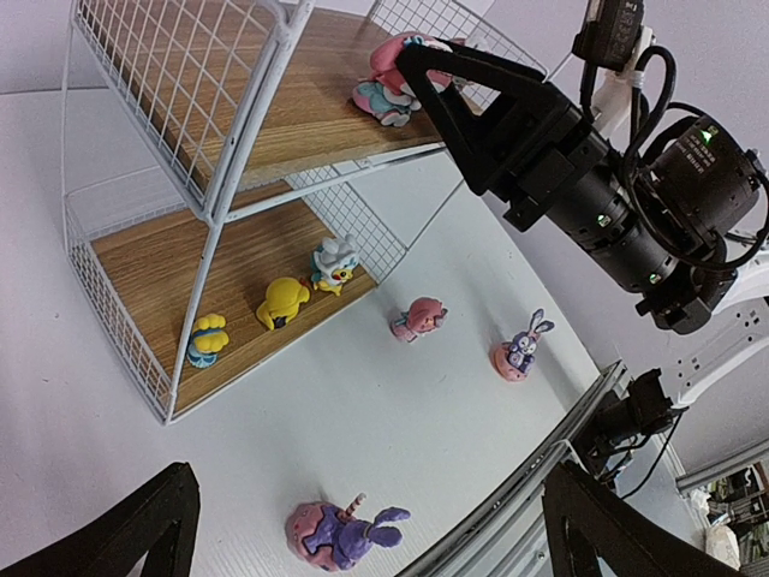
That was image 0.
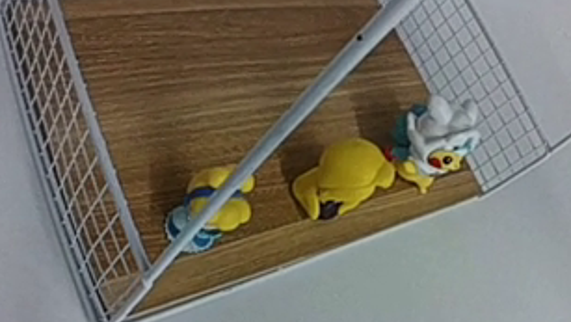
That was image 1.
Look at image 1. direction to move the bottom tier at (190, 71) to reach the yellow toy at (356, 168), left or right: right
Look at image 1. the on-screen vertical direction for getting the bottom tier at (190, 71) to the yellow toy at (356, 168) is down
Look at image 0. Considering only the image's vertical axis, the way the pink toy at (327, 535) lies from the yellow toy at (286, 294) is down.
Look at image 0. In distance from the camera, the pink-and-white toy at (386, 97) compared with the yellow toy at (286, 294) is closer.
